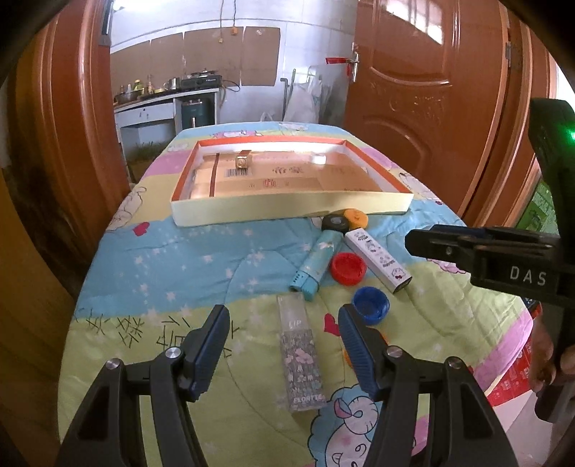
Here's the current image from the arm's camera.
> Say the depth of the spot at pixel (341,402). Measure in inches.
4.5 in
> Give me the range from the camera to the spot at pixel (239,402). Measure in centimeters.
10.9 cm
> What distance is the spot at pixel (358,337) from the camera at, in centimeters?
8.7 cm
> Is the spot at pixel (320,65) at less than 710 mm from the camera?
no
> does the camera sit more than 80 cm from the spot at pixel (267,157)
no
